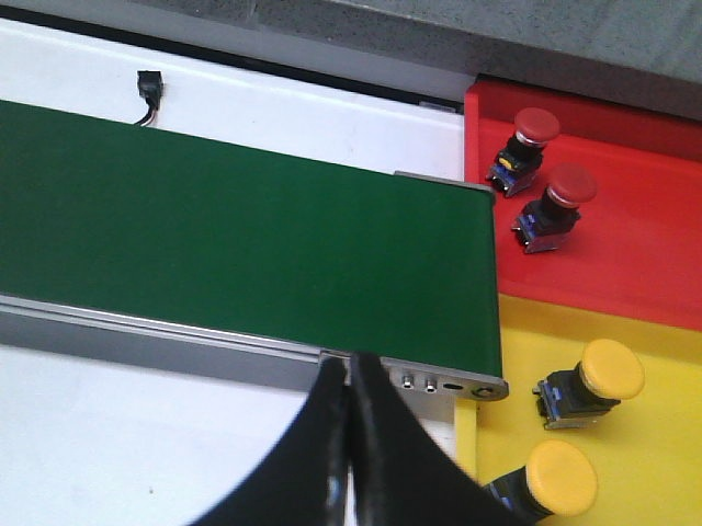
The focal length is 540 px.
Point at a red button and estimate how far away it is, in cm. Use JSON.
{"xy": [534, 123], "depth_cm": 44.5}
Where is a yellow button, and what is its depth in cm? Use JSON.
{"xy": [562, 477], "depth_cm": 28.1}
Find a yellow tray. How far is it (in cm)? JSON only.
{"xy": [644, 448], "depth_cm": 37.3}
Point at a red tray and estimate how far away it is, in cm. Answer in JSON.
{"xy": [630, 260], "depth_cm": 47.1}
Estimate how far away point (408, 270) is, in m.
0.35
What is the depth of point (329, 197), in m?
0.38
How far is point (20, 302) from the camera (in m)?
0.31
